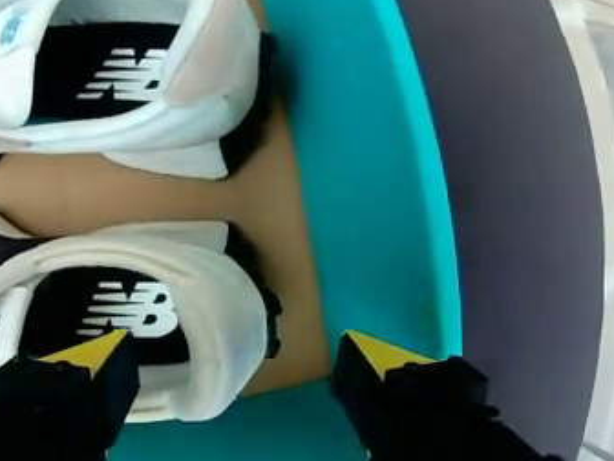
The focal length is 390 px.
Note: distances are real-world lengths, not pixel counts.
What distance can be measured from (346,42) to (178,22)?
0.09 meters

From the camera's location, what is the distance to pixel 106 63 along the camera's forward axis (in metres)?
0.16

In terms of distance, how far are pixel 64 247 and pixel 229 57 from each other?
3.69 inches

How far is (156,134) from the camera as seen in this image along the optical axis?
132 millimetres

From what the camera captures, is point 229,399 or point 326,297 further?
point 326,297

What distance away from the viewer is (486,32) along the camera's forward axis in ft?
0.90

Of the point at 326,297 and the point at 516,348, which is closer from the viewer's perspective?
the point at 326,297

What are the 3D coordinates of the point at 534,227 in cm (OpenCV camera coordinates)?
(19.6, 0.2, 28.8)

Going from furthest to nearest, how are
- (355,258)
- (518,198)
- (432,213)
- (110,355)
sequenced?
(518,198)
(355,258)
(432,213)
(110,355)

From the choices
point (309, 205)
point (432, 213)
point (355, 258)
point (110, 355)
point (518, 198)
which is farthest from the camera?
point (518, 198)

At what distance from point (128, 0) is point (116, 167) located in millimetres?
101

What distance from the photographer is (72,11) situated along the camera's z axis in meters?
0.14

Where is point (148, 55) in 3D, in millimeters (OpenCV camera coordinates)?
(-77, -87, 165)

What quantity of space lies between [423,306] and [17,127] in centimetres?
15.8

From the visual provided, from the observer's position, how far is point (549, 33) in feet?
0.97

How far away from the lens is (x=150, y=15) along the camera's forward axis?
157 millimetres

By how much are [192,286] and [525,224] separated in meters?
0.28

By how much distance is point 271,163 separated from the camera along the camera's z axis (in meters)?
0.23

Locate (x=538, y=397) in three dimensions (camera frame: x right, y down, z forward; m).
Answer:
(0.233, 0.165, 0.303)

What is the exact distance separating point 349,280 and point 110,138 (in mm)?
123

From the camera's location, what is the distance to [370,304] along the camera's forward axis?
0.534ft

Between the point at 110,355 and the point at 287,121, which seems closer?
the point at 110,355

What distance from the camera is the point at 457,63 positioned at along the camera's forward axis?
0.876 ft
